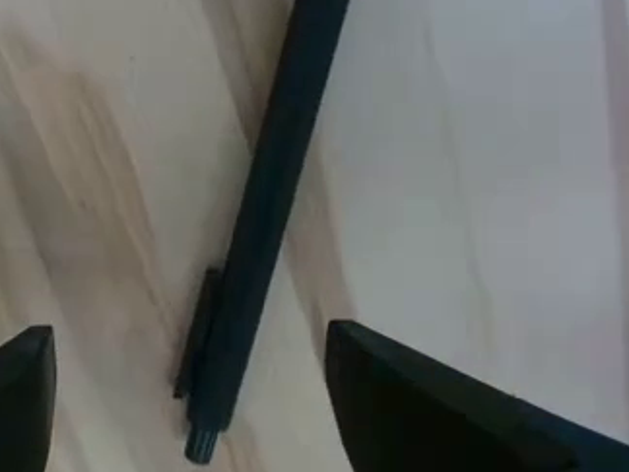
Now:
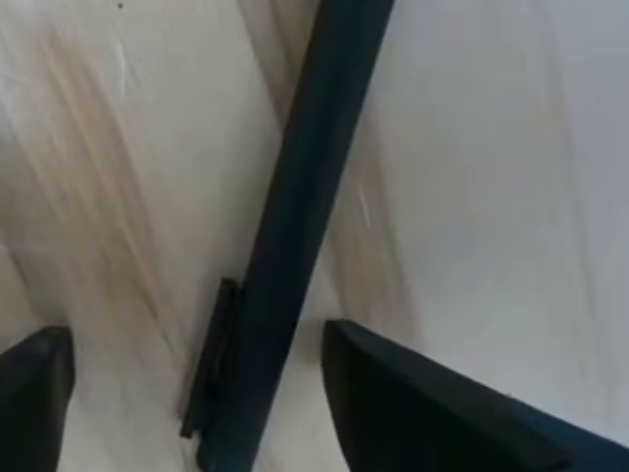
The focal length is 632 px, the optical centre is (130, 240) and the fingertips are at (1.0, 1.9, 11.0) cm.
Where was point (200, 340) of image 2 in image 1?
[188, 319]
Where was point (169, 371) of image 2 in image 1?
[163, 345]
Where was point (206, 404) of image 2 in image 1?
[193, 371]
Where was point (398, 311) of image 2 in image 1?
[338, 295]
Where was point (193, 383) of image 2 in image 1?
[183, 354]
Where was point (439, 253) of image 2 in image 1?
[365, 249]
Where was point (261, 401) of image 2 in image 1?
[237, 366]
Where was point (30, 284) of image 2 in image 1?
[52, 275]
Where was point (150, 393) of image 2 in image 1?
[147, 362]
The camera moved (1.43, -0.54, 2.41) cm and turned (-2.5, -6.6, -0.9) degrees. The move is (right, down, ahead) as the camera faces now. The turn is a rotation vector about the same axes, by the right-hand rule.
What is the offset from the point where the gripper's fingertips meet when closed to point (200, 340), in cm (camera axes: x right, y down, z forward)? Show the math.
In image 1: (188, 319)
Lens distortion: small
With the camera's turn undone = (188, 319) rotated by (2.5, 6.6, 0.9) degrees = (261, 294)
Disparity in x = 261 − 200 = 61 px
Pixels from centre = 261 − 130 = 131 px
Depth = (focal length × move right − pixels from centre × move ahead) ÷ disparity = (632 × 1.43 − 131 × 2.41) ÷ 61 = (903.76 − 315.71) ÷ 61 = 588.05 ÷ 61 = 9.6 cm
Right of the camera = (x − centre x) × depth ÷ focal length = (200 − 130) × 9.6 ÷ 632 = 1.1 cm
Down from the camera = (y − centre y) × depth ÷ focal length = (340 − 240) × 9.6 ÷ 632 = 1.5 cm
Offset = (right, down, depth) − fingertips = (1.1, 1.5, 9.6) − (1.0, 1.9, 11.0) = (0.1, -0.4, -1.4) cm
Would the fingertips close on that exact spot? yes
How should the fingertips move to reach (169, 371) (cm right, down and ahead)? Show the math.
In image 1: (163, 345)
Lens distortion: small
With the camera's turn undone = (163, 345) rotated by (2.5, 6.6, 0.9) degrees = (235, 319)
Disparity in x = 235 − 169 = 66 px
Pixels from centre = 235 − 130 = 105 px
Depth = (focal length × move right − pixels from centre × move ahead) ÷ disparity = (632 × 1.43 − 105 × 2.41) ÷ 66 = (903.76 − 253.05) ÷ 66 = 650.71 ÷ 66 = 9.9 cm
Right of the camera = (x − centre x) × depth ÷ focal length = (169 − 130) × 9.9 ÷ 632 = 0.6 cm
Down from the camera = (y − centre y) × depth ÷ focal length = (371 − 240) × 9.9 ÷ 632 = 2.1 cm
Offset = (right, down, depth) − fingertips = (0.6, 2.1, 9.9) − (1.0, 1.9, 11.0) = (-0.4, 0.2, -1.1) cm
Would the fingertips close on that exact spot? yes
